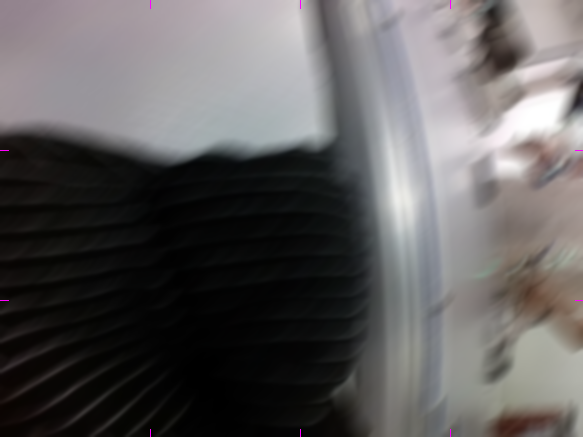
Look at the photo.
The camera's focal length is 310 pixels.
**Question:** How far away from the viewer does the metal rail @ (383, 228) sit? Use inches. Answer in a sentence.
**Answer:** The camera is separated from the metal rail @ (383, 228) by 6.5 in.

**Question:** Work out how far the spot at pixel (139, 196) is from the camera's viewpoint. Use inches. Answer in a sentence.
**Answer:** Looking through the camera, the spot at pixel (139, 196) is about 2.6 in away.

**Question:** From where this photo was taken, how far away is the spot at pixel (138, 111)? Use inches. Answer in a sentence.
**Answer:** The distance between the lens and the spot at pixel (138, 111) is 3.3 in.

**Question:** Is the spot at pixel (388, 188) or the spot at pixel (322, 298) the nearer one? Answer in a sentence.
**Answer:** Of the spot at pixel (388, 188) and the spot at pixel (322, 298), the lower depth value goes to the spot at pixel (322, 298).

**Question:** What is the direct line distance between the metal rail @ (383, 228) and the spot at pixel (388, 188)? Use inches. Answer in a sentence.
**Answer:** The 3D distance between the metal rail @ (383, 228) and the spot at pixel (388, 188) comes to 1.0 in.

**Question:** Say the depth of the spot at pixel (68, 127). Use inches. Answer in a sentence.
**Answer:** The range from the camera to the spot at pixel (68, 127) is 2.7 in.

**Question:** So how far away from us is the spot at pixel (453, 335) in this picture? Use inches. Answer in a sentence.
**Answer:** Seen from the camera, the spot at pixel (453, 335) lies at a depth of 9.4 in.

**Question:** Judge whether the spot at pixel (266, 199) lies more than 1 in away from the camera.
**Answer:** Yes

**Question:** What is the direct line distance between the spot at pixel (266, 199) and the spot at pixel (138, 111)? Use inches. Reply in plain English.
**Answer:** Straight-line distance, the spot at pixel (266, 199) to the spot at pixel (138, 111): 2.1 in.

